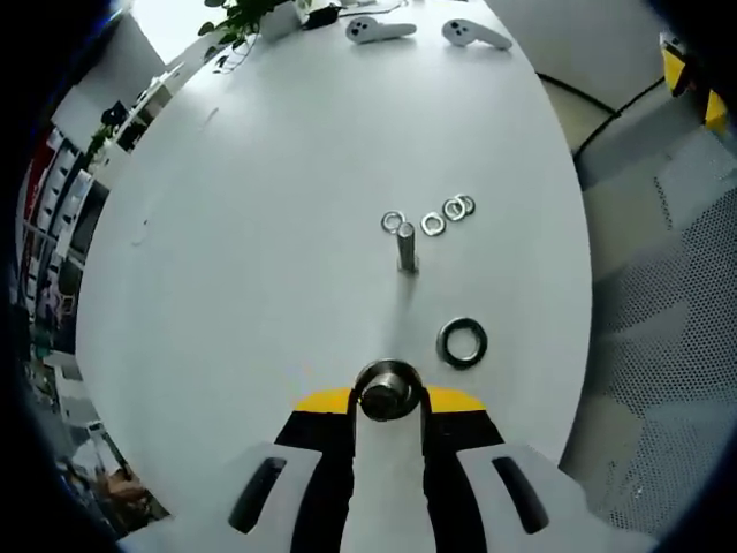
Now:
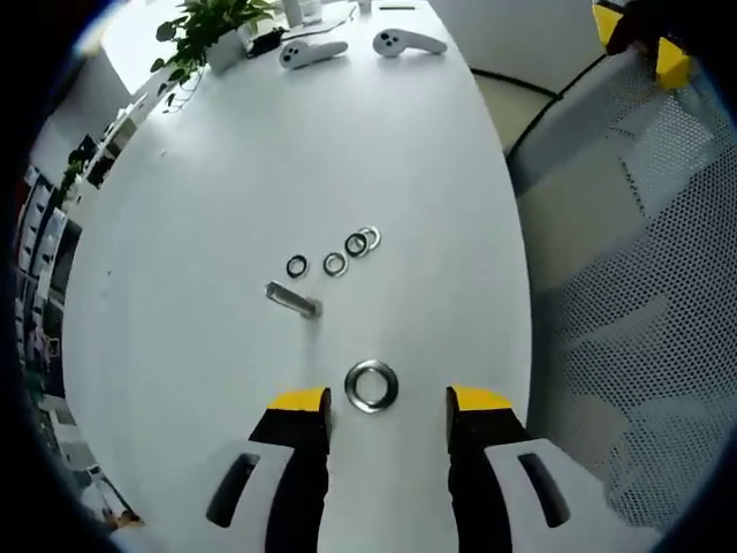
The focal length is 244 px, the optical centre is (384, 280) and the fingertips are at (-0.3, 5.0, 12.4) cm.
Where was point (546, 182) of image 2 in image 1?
[602, 185]
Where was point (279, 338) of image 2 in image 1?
[370, 290]
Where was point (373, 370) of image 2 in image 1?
[467, 327]
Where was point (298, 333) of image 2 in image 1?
[393, 287]
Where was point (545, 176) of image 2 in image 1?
[601, 181]
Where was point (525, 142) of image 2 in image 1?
[587, 148]
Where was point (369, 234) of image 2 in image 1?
[464, 201]
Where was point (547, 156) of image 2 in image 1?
[606, 163]
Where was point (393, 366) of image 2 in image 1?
[484, 326]
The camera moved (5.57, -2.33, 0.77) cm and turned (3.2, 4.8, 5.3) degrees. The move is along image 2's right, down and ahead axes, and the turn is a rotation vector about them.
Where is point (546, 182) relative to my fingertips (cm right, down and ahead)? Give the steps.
Match in image 1: (602, 185)
Lens distortion: too large to triangulate
Depth by eye: about 17.5 cm
Right of the camera: about 14.9 cm
Down from the camera: about -9.0 cm
Offset = (right, down, depth) - fingertips = (14.9, -9.0, 17.5) - (-0.3, 5.0, 12.4) = (15.2, -14.0, 5.1) cm
Between the fingers? no
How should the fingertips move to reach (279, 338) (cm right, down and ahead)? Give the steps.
Match in image 1: (370, 290)
Lens distortion: too large to triangulate
Depth by eye: about 16.9 cm
Right of the camera: about -7.9 cm
Down from the camera: about 4.4 cm
Offset = (right, down, depth) - fingertips = (-7.9, 4.4, 16.9) - (-0.3, 5.0, 12.4) = (-7.6, -0.6, 4.5) cm
Between the fingers? no
